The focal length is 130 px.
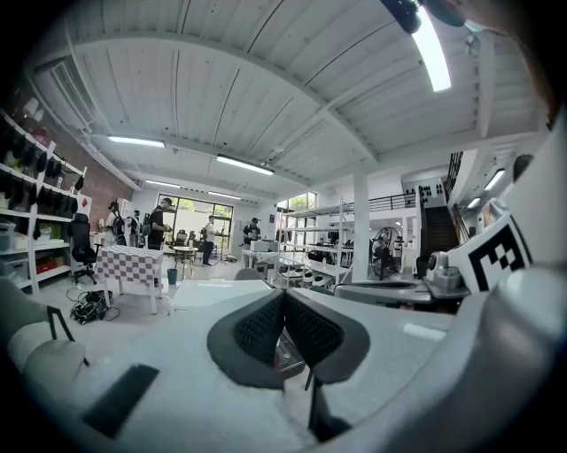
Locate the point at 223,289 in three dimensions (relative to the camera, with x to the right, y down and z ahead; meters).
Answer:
(-0.276, 0.309, 0.541)

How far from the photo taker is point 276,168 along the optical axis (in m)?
3.260

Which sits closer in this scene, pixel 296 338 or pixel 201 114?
pixel 296 338

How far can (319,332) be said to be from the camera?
6.3cm

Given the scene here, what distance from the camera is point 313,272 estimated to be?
9.568 ft

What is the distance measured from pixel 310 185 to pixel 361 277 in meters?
2.702

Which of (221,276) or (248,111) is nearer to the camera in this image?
(248,111)

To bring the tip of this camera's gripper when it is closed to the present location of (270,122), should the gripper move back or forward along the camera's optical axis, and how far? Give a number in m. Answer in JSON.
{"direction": "forward", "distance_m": 1.735}

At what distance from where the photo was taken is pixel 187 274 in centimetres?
286.8

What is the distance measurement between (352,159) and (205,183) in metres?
4.220

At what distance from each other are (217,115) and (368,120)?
91.40 inches

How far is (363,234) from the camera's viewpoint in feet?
7.859

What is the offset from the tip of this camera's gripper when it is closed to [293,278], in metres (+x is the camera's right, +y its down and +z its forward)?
(0.191, 1.150, 2.624)

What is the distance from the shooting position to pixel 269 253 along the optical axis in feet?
11.302

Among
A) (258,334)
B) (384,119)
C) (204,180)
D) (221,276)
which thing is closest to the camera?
(258,334)

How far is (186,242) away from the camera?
410.1cm

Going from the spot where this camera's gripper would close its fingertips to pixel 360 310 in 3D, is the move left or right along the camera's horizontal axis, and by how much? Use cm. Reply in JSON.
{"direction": "right", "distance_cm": 3.6}

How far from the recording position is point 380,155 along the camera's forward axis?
220.0cm

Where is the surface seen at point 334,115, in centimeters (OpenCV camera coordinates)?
(66.5, -142.7, 144.0)

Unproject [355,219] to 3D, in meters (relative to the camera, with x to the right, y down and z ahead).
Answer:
(1.465, -0.050, 2.561)

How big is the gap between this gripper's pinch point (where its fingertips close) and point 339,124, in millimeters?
2151

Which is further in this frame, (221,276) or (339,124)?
(221,276)

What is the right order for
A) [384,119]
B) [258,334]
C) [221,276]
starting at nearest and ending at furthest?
[258,334], [384,119], [221,276]

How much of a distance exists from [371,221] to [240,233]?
661.6 cm

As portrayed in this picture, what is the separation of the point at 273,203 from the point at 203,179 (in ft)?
8.583

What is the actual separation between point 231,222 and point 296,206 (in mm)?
2519

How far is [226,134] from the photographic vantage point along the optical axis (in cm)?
208.0
